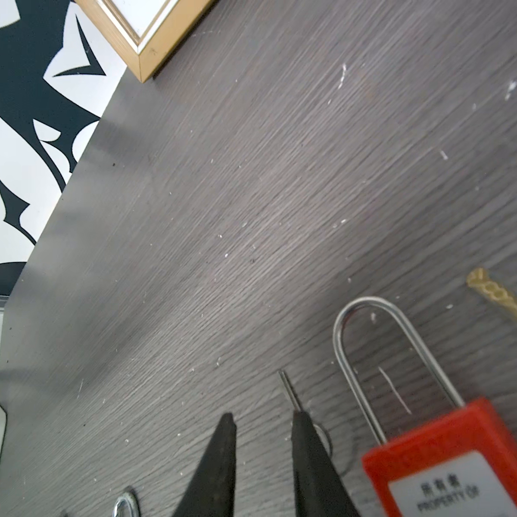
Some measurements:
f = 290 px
To hold on to the red padlock for as long as possible while panning, which way should the camera go, right or left?

Right

If the camera faces along -z, as in OpenGL, which would have the smaller z coordinate, the red padlock or the thin key at (281, 374)?

The thin key

Would the thin key at (281, 374) lead if the red padlock and the thin key at (281, 374) got reeled in toward the camera together?

No

Would a small leftward step of the gripper, as seen by the wrist camera, shrink its side-to-side gap to the red padlock?

No

